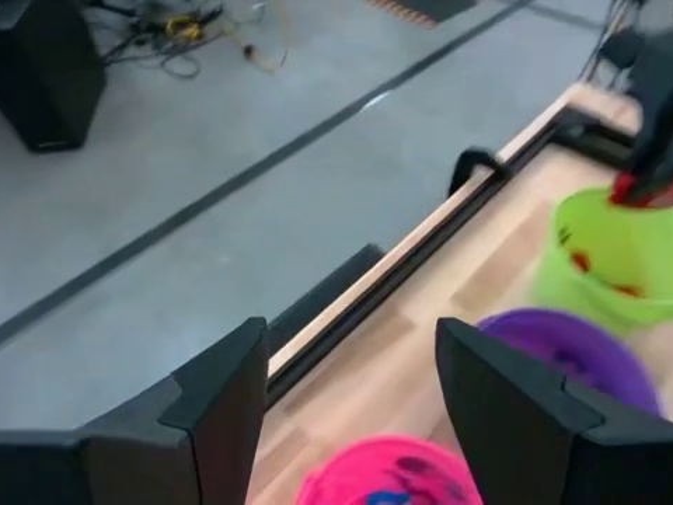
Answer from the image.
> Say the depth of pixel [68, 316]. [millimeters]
1508mm
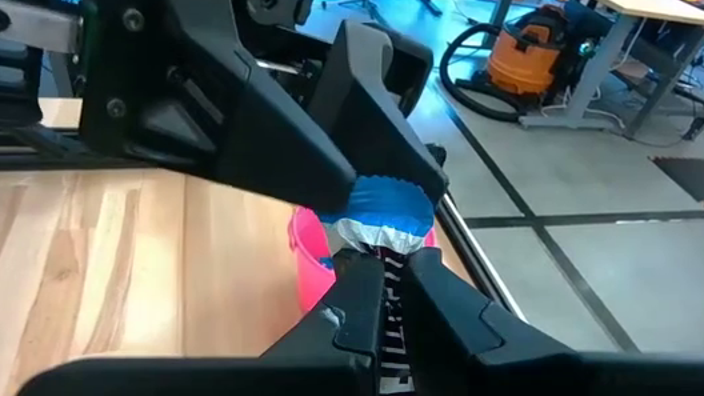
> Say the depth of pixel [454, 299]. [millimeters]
76mm
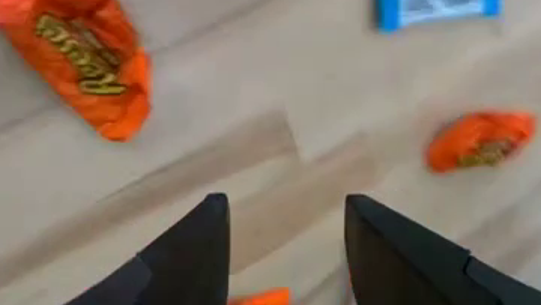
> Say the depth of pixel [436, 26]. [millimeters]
312mm
